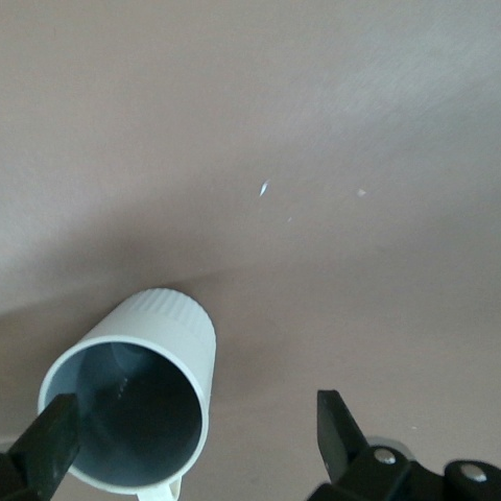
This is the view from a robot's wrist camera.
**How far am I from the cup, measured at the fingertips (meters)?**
0.127 meters.

